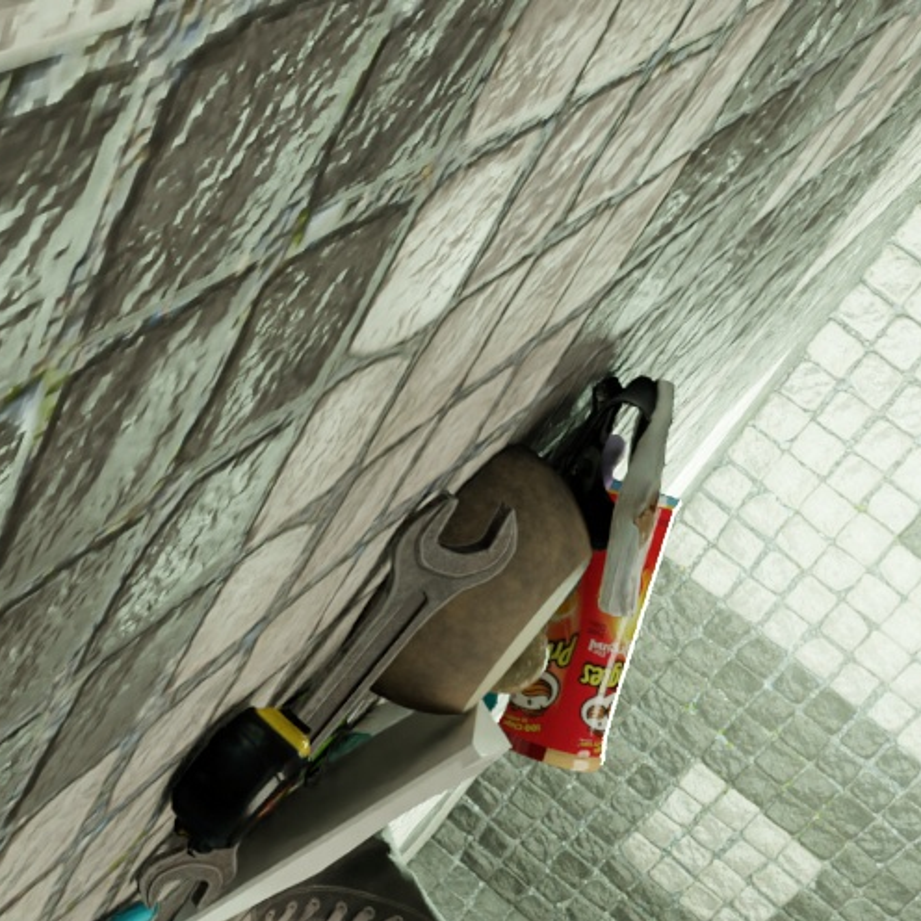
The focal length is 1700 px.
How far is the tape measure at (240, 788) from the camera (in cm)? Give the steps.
Opposite edges: (186, 846), (306, 728)
Physical size across the line of sight ≈ 7.8 cm
Size in the image = √((306 - 186)² + (846 - 728)²) = 168 px
Depth = focal length · physical size / size in the image = 1700 · 7.8 / 168 = 78.9 cm
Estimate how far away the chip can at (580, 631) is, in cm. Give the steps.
Opposite edges: (663, 497), (582, 772)
Physical size across the line of sight ≈ 21.6 cm
Size in the image = √((663 - 582)² + (772 - 497)²) = 287 px
Depth = focal length · physical size / size in the image = 1700 · 21.6 / 287 = 127.9 cm
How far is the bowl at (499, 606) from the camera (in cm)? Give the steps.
Opposite edges: (535, 453), (424, 712)
Physical size across the line of sight ≈ 15.7 cm
Size in the image = √((535 - 424)² + (712 - 453)²) = 282 px
Depth = focal length · physical size / size in the image = 1700 · 15.7 / 282 = 94.6 cm
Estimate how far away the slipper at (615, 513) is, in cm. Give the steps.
Opposite edges: (644, 377), (601, 613)
Physical size across the line of sight ≈ 14.7 cm
Size in the image = √((644 - 601)² + (613 - 377)²) = 240 px
Depth = focal length · physical size / size in the image = 1700 · 14.7 / 240 = 104.1 cm
